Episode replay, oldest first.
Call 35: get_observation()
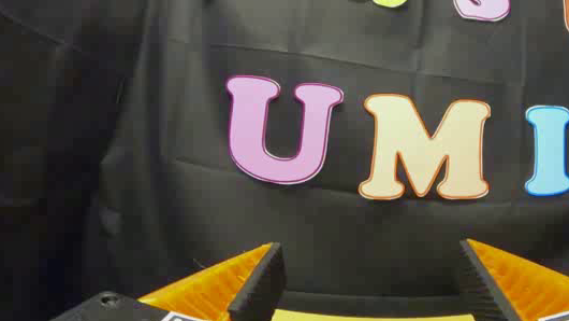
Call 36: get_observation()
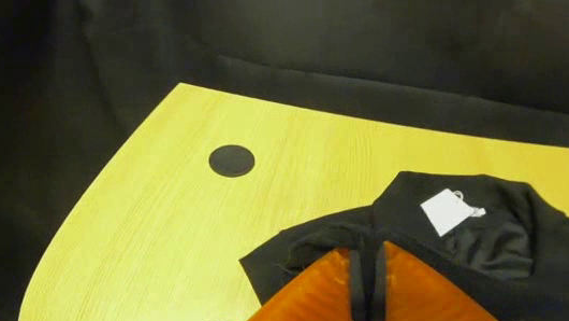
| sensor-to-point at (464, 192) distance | 33.0 cm |
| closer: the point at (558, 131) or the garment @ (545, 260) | the garment @ (545, 260) |
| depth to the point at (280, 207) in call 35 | 84.5 cm |
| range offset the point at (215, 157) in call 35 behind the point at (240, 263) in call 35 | 74.1 cm |
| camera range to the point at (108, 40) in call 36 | 60.0 cm |
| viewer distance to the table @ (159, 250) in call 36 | 28.2 cm |
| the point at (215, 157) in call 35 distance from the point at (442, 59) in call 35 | 65.4 cm |
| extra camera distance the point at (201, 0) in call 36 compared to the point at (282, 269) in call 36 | 28.9 cm |
